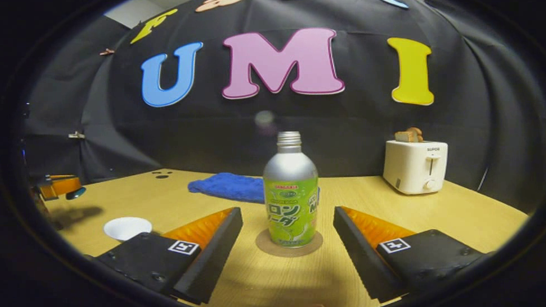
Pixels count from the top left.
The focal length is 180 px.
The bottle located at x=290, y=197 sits 19.1 cm from the camera.
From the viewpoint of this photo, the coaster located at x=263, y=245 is 22.9 cm away.
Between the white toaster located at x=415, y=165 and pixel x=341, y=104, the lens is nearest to the white toaster located at x=415, y=165.
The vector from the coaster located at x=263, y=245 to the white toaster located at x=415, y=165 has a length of 35.8 cm.
